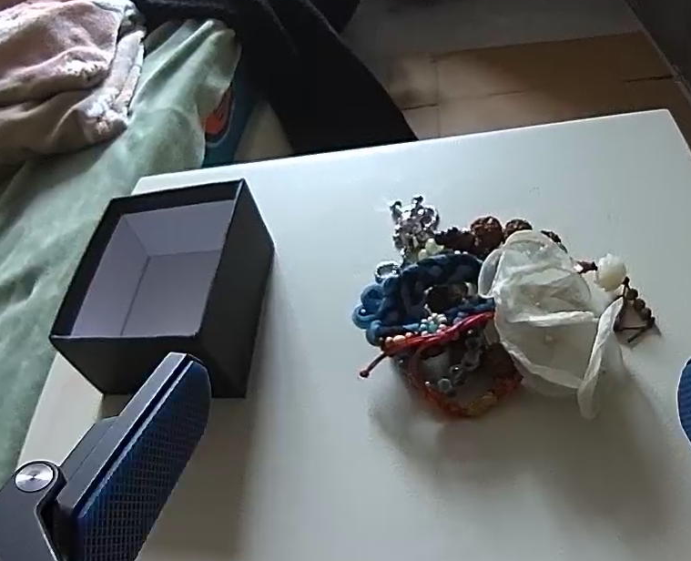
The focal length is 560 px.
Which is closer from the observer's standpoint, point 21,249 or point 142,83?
point 21,249

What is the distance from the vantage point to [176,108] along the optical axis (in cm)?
57.1

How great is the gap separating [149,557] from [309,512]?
0.291 feet

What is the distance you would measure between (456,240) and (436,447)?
108mm

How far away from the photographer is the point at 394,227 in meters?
0.347

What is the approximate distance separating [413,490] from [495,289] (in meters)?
0.099

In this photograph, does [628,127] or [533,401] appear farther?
[628,127]

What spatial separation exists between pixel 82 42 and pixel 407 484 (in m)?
0.604

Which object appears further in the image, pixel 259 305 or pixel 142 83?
pixel 142 83

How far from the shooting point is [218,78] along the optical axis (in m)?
0.670

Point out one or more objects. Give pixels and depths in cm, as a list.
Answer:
- black box [170,291]: 35.9 cm

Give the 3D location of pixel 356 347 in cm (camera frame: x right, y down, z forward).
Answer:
(0.5, 3.6, 30.3)

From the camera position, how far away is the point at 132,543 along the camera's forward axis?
0.081 m

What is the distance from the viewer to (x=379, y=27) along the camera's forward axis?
147.4 centimetres

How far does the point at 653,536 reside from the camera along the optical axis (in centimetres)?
19.3

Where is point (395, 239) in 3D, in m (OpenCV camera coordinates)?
(0.031, -0.025, 0.343)

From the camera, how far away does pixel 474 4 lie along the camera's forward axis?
4.748 feet

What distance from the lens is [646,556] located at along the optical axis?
189 mm
